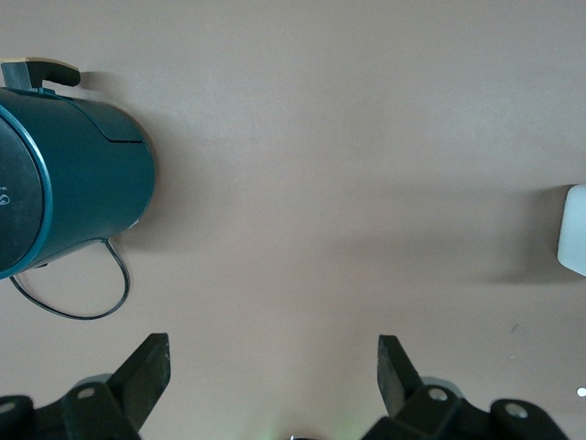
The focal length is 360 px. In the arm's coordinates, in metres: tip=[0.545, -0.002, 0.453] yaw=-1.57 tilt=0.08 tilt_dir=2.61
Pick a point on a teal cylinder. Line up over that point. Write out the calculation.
Teal cylinder: at (78, 167)
Going straight down, the gripper lands at: (300, 218)
Error right in the picture ≈ -0.246 m
Error up in the picture ≈ 0.093 m
Picture right, in the arm's axes = (cos(yaw), sin(yaw)) = (cos(-1.57), sin(-1.57)) = (0.001, -1.000)
Picture up, in the arm's axes = (-sin(yaw), cos(yaw)) = (1.000, 0.001)
Move = error right * picture right + error up * picture up = -0.246 * (0.001, -1.000) + 0.093 * (1.000, 0.001) = (0.093, 0.246) m
New position = tip + move = (0.545, -0.002) + (0.093, 0.246) = (0.638, 0.244) m
Length of the move = sqrt(0.093^2 + 0.246^2) = 0.263 m
Already lined up (within 0.02 m)? 0.263 >= 0.02, so no
